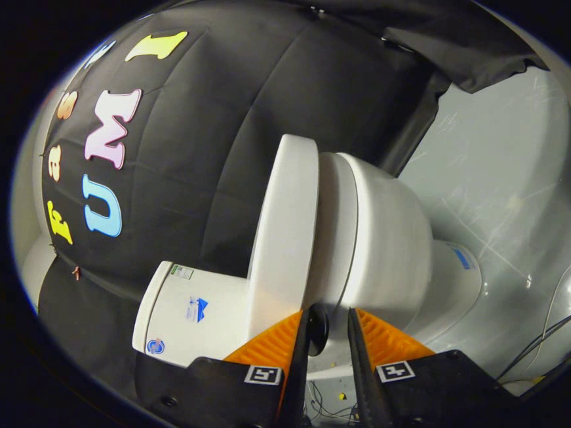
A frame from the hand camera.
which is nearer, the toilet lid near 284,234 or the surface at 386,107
toilet lid near 284,234

